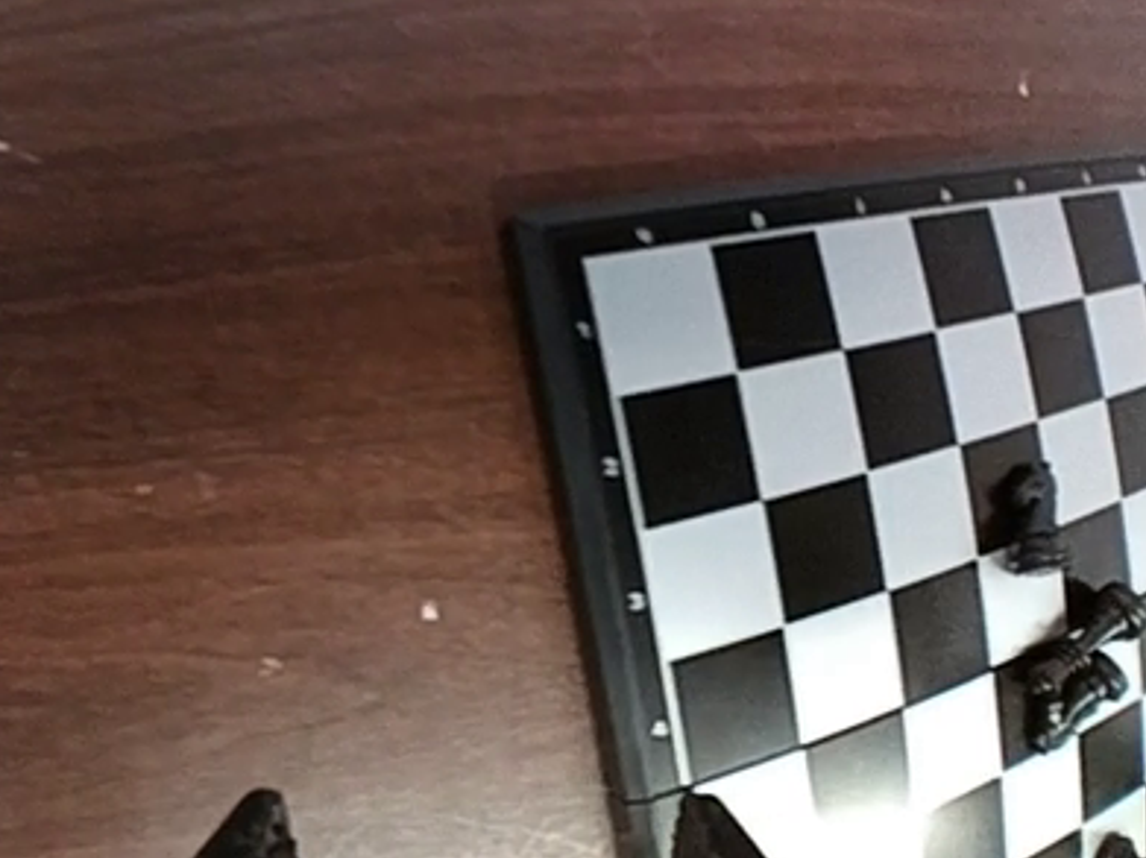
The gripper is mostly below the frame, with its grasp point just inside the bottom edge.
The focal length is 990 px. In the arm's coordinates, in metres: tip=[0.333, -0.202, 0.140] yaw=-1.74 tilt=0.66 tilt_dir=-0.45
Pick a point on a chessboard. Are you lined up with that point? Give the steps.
Chessboard: at (804, 376)
Going straight down, the gripper lands at: (365, 668)
Error right in the image ≈ 0.106 m
Error up in the image ≈ 0.070 m
Image right, in the arm's axes = (cos(yaw), sin(yaw)) = (cos(-1.74), sin(-1.74)) = (-0.168, -0.986)
Image up, in the arm's axes = (-sin(yaw), cos(yaw)) = (0.986, -0.168)
Move = error right × image right + error up × image up = 0.106 × (-0.168, -0.986) + 0.070 × (0.986, -0.168) = (0.051, -0.116) m
Goal = tip + move = (0.333, -0.202) + (0.051, -0.116) = (0.384, -0.318) m
Distance to move = √(0.051² + (-0.116)²) = 0.127 m
Lined up (within 0.02 m)? 0.127 ≥ 0.02, so no
